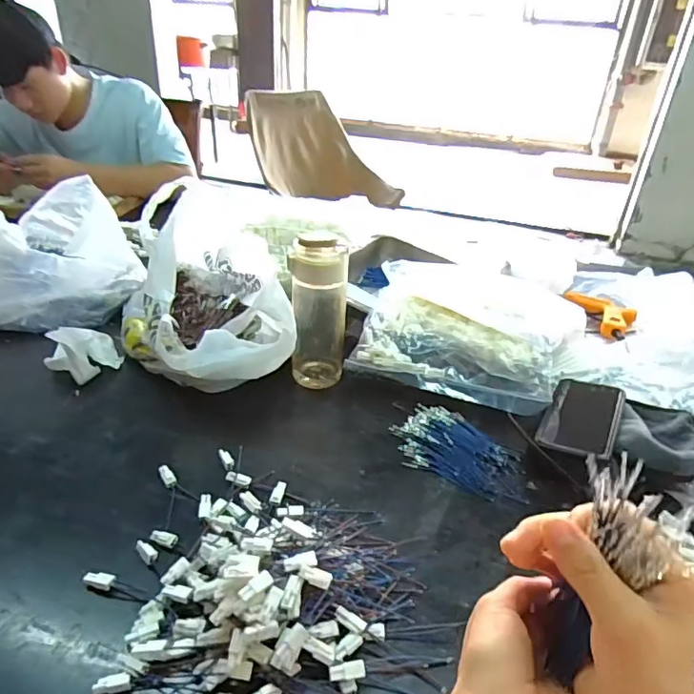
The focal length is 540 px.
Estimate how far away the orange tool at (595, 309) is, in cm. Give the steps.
Opposite edges: (563, 296), (634, 322)
Actual size across the view ≈ 12.2 cm
Apparent size = √((634 − 563)² + (322 − 296)²) = 76 px
Depth = focal length × actual size ÷ apparent size = 540 × 12.2 ÷ 76 = 86.7 cm
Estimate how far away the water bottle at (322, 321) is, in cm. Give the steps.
Opposite edges: (318, 232), (318, 389)
Actual size across the view ≈ 20.1 cm
Apparent size = 389 − 232 = 157 px
Depth = focal length × actual size ÷ apparent size = 540 × 20.1 ÷ 157 = 69.1 cm
